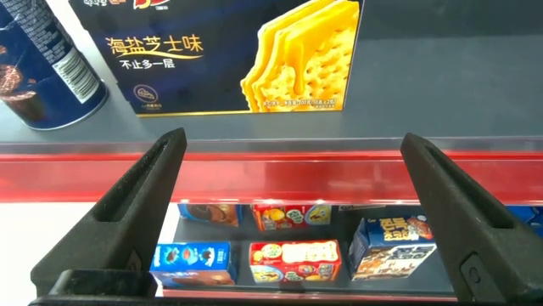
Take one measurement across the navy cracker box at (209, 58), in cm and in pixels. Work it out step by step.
Real span ≈ 16.5 cm
Endpoints: (104, 58), (351, 58)
Span in pixels = 351 - 104 = 247 px
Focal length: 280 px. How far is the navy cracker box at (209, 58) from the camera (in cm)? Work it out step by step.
Distance = focal length * real span / span in pixels = 280 * 16.5 / 247 = 18.7 cm
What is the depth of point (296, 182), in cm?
20.8
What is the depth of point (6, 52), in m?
0.17
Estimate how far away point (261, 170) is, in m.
0.20
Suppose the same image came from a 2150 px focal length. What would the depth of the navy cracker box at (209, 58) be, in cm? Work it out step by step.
Distance = focal length * real span / span in pixels = 2150 * 16.5 / 247 = 143.6 cm
